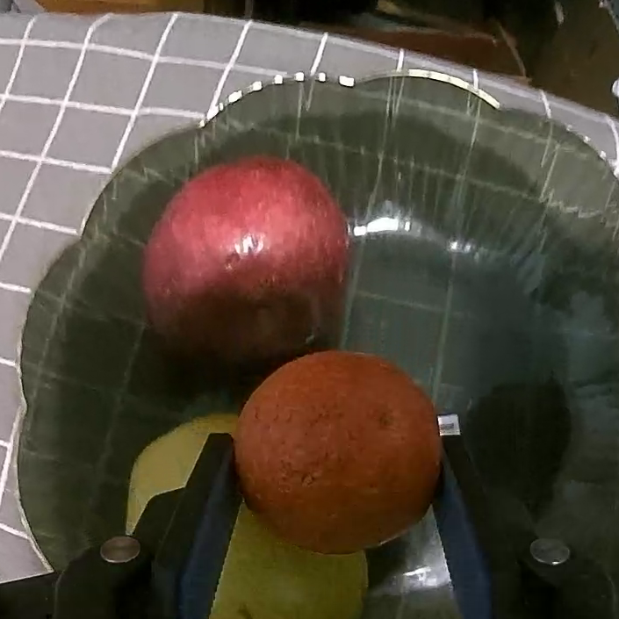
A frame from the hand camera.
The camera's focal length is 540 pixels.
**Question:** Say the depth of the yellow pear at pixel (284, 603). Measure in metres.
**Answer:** 0.119 m.

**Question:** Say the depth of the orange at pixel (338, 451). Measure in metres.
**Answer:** 0.095 m.

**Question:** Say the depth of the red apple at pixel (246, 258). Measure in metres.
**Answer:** 0.154 m.

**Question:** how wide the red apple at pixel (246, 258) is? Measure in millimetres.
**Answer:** 65 mm.

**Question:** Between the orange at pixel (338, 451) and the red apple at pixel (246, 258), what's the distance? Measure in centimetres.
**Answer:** 7.6 cm.

